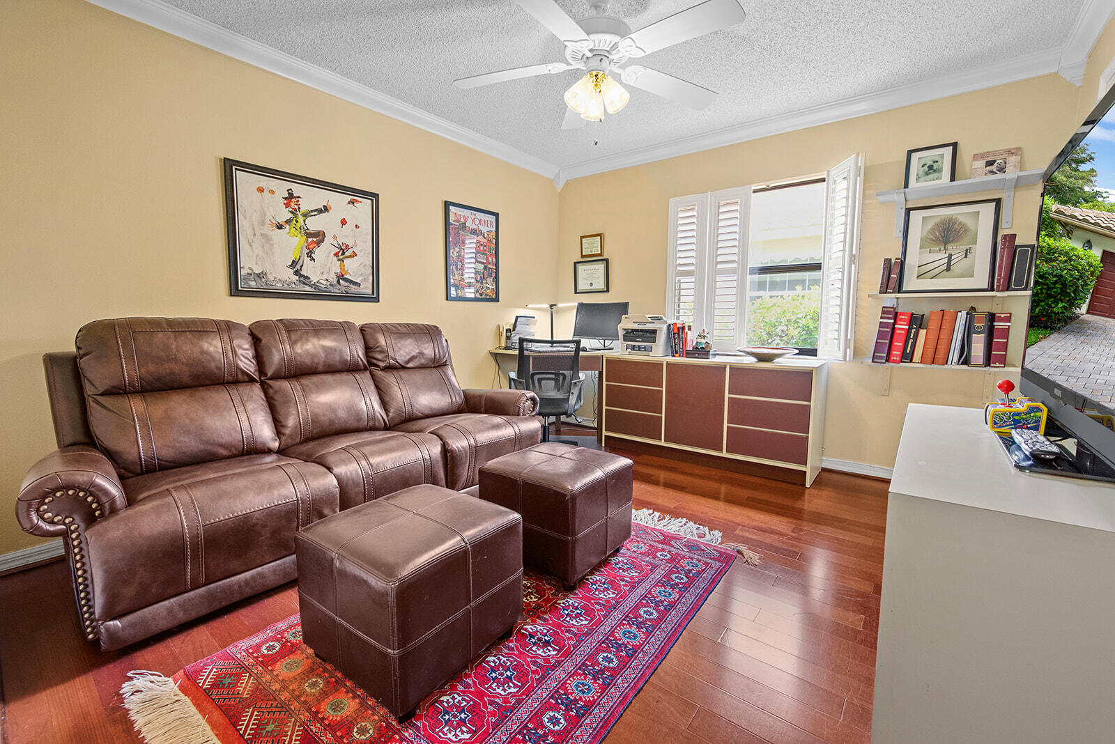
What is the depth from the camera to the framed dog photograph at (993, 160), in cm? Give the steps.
Edges: (971, 166), (1021, 159)
Physical span across the view ≈ 27.8 cm
Span in the image = √((1021 - 971)² + (166 - 159)²) = 50 px
Focal length ≈ 460 px
Distance = focal length · physical span / span in the image = 460 · 27.8 / 50 = 255.8 cm
